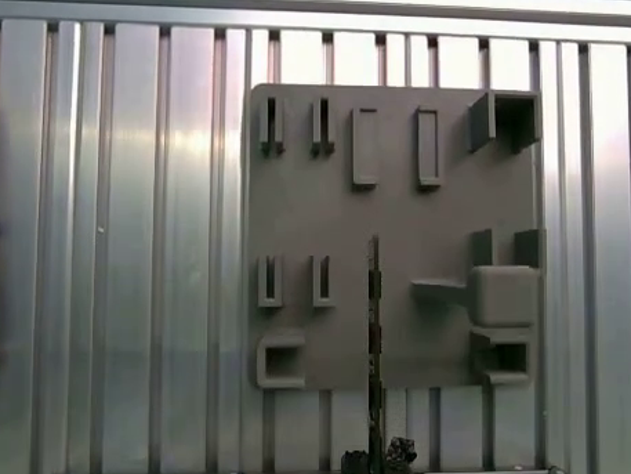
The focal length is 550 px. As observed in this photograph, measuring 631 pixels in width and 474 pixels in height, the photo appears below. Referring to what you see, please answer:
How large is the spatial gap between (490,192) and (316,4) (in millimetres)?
189

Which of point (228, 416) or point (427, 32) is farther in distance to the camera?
point (427, 32)

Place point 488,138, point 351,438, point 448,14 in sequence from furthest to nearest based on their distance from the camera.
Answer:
point 448,14 → point 351,438 → point 488,138

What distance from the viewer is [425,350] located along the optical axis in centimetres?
38.6

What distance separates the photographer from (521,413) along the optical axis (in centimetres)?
39.1

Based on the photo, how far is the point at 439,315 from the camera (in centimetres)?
38.7

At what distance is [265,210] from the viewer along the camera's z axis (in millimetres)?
388

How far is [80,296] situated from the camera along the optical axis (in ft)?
1.261

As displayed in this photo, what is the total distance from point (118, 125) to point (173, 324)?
0.479ft

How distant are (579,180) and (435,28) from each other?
158mm

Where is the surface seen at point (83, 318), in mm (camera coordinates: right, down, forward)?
(-160, 57, 383)

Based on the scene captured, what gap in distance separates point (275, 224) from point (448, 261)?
0.412ft

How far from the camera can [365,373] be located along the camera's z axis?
38.4cm

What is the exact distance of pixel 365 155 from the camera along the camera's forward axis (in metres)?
0.383

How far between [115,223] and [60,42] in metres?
0.136

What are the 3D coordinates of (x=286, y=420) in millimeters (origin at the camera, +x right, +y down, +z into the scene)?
(-20, 129, 384)

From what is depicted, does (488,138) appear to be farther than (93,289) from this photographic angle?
No

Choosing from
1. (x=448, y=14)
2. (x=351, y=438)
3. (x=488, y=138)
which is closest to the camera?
(x=488, y=138)

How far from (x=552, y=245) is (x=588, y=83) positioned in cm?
12.9

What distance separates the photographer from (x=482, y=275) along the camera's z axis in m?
0.252

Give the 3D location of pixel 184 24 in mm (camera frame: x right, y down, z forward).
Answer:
(-95, -154, 403)

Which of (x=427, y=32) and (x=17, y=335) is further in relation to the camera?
(x=427, y=32)

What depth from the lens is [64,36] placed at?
39.8 cm
